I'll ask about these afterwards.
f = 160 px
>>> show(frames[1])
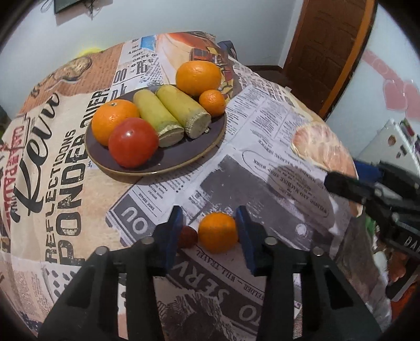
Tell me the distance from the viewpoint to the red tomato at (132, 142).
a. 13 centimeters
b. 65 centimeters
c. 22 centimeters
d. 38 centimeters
a
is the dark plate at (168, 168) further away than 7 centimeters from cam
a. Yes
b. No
a
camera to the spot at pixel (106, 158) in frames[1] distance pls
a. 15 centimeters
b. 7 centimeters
a
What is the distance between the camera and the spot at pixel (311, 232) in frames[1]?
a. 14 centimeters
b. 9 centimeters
a
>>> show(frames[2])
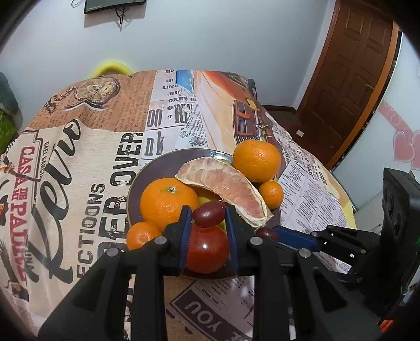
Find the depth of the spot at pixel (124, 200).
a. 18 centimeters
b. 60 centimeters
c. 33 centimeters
a
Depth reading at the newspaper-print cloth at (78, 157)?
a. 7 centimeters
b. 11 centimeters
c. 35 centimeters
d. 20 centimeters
d
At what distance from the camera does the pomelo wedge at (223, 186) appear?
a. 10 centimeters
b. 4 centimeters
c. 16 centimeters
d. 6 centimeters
c
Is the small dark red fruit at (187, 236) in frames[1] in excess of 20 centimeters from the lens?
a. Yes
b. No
b
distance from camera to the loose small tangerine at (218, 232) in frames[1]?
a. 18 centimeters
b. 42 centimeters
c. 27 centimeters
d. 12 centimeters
d
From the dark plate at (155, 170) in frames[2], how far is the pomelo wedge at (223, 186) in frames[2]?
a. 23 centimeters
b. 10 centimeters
b
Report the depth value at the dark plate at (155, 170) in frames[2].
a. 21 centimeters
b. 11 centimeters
a
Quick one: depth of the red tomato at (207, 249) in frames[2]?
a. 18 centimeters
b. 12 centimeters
b
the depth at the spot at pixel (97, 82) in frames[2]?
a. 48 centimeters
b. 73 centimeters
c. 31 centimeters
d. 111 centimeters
c
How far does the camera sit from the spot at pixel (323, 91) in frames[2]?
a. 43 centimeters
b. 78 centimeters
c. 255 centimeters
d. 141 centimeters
d
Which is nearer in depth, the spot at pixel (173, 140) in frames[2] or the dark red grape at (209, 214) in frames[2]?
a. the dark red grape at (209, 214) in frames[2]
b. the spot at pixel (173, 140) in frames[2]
a
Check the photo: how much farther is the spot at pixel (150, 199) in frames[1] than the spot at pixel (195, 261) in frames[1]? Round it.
3 centimeters
